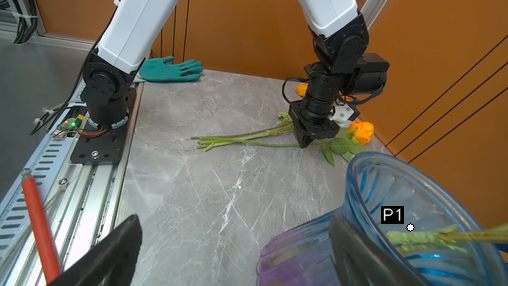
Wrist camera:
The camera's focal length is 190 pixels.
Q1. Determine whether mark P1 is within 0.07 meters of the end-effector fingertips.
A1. No.

